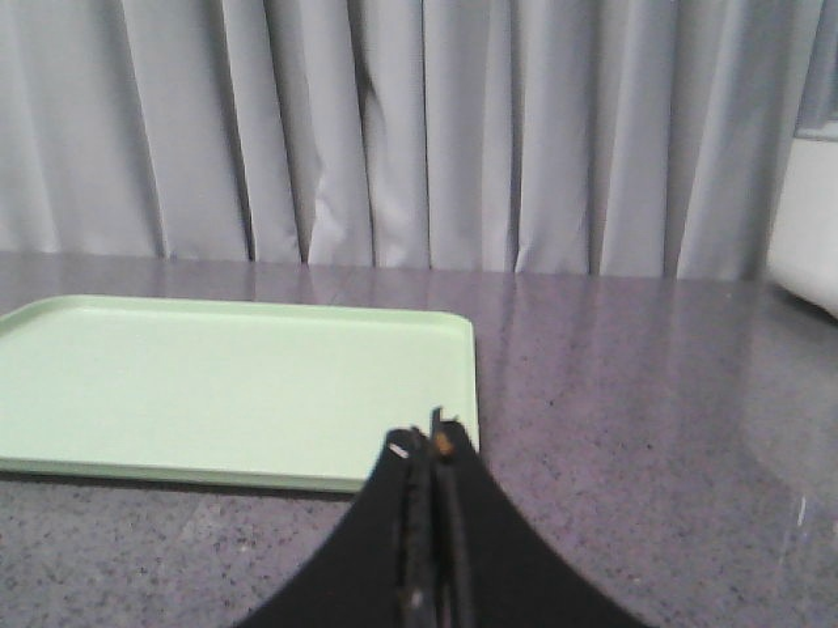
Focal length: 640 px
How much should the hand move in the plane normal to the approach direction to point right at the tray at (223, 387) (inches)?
left 5.1 inches and down 5.2 inches
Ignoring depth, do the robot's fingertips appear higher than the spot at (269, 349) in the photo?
no
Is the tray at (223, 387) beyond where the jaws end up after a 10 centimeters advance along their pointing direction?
yes
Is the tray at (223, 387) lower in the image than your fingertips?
no
